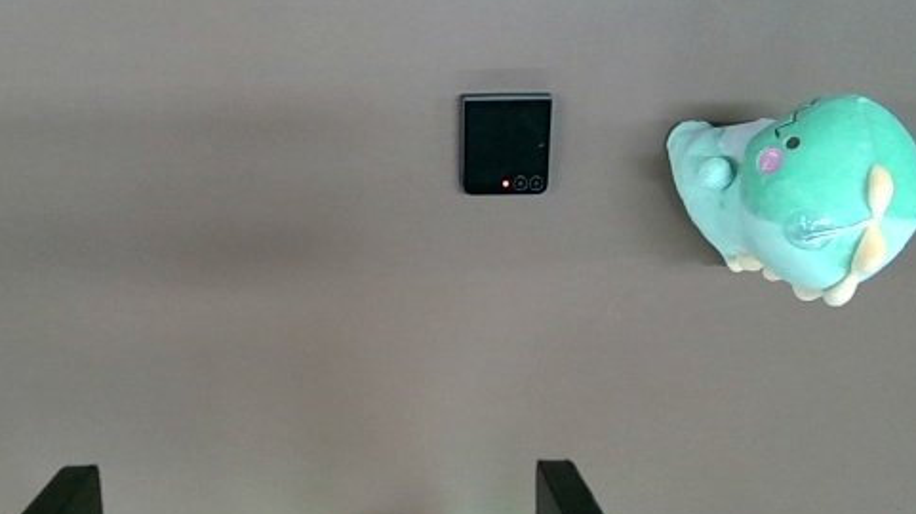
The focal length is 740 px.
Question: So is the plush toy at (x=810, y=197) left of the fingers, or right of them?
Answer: right

